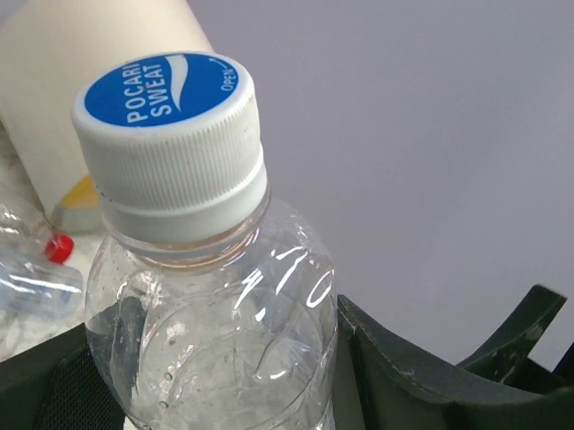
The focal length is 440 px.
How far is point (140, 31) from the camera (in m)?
0.39
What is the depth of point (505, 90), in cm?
62.8
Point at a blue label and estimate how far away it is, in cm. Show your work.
Position in the image: (161, 90)
Opposite edges: (85, 106), (237, 73)
Apparent span = sqrt((237 - 85)^2 + (106 - 73)^2) = 156 px
Physical span: about 2.8 cm
Distance = focal length * physical span / apparent span = 440 * 2.8 / 156 = 7.9 cm
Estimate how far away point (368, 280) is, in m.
0.77
